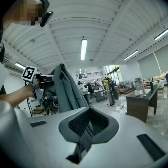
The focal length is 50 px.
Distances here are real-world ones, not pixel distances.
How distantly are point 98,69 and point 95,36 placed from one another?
12.284ft

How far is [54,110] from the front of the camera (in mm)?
2843

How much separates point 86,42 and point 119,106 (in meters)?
2.819

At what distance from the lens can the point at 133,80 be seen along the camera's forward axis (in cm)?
338.2

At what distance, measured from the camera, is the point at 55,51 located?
1.877m

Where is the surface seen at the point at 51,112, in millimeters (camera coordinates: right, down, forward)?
(-2076, 1755, 2640)

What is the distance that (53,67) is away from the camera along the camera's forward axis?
10.263 feet

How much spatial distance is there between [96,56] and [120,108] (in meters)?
2.883

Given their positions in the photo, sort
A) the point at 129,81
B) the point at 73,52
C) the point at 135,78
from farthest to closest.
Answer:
the point at 129,81 → the point at 135,78 → the point at 73,52

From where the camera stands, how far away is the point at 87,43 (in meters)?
1.755

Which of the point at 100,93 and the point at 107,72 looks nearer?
the point at 100,93

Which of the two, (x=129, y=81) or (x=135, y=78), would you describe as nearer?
(x=135, y=78)

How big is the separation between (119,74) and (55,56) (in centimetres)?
544.5

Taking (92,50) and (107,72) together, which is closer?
(92,50)

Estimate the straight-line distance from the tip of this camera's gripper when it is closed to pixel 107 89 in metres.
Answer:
2.465

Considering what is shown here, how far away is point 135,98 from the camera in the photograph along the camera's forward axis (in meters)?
0.582

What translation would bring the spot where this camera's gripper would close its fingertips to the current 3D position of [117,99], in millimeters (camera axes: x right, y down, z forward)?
(1492, 678, 1802)

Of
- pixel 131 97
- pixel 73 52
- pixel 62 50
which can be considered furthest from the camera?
pixel 73 52

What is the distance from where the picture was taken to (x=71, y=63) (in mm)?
3197

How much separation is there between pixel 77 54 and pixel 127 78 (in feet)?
16.472

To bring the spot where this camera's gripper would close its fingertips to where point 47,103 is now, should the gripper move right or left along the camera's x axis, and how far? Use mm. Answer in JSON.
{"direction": "left", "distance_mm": 2199}

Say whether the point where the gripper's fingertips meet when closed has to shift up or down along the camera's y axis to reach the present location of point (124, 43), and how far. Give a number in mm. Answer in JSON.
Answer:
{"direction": "up", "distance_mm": 2138}

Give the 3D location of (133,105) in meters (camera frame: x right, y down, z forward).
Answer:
(0.900, 0.417, 0.625)

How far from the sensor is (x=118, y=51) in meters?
2.302

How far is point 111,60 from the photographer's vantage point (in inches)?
135.43

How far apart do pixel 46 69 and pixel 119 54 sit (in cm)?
528.5

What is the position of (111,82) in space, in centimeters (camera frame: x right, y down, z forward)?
(129.8, -8.3, 213.9)
